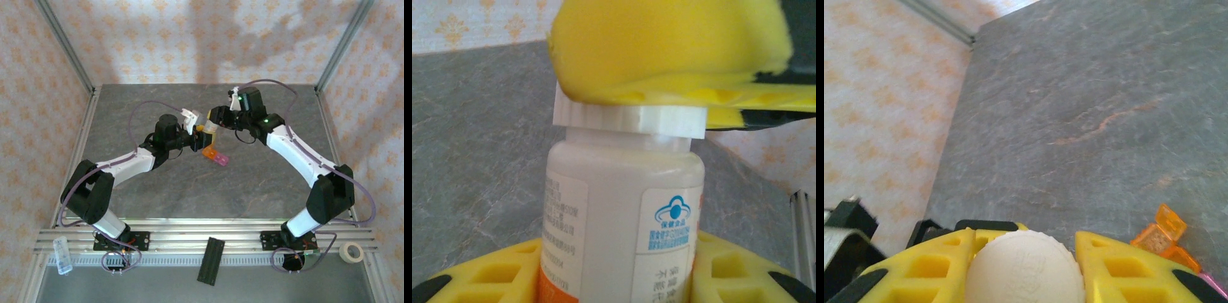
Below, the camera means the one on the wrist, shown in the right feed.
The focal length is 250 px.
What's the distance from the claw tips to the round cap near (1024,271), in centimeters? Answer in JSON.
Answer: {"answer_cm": 1.5}
